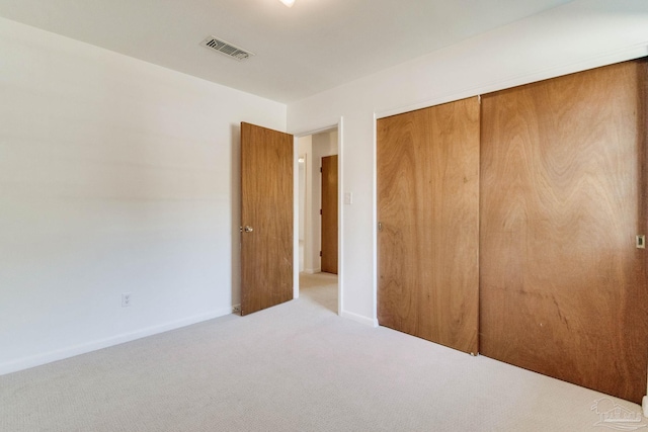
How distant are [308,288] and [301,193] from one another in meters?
3.78

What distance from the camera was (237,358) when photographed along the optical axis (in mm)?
2213

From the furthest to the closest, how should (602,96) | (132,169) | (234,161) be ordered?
1. (234,161)
2. (132,169)
3. (602,96)

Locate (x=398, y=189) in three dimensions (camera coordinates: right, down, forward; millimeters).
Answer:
(689, -244, 2658)

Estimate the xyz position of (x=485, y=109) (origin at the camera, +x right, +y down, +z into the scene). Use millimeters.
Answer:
(1233, -812, 2193)

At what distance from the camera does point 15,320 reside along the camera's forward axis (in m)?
2.05

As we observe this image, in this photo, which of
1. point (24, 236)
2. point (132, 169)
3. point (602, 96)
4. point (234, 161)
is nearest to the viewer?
point (602, 96)

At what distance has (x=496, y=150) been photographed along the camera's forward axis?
2.14m

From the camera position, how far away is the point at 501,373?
6.55 feet

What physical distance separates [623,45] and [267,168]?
2952 millimetres

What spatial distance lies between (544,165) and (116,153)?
331 cm

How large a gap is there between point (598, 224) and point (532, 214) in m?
0.34

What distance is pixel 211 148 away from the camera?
120 inches

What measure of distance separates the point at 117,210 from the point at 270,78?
1.88 metres

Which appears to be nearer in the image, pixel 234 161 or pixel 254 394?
pixel 254 394

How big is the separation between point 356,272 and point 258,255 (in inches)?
44.2

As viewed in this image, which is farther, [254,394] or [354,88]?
[354,88]

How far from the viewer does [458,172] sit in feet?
7.60

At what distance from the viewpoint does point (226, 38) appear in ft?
7.22

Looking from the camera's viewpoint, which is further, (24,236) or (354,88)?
(354,88)

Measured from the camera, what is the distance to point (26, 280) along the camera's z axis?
2092 millimetres

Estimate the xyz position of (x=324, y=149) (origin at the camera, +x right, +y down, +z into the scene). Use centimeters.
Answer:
(1, -122, 525)

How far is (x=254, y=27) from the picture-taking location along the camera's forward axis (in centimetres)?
206
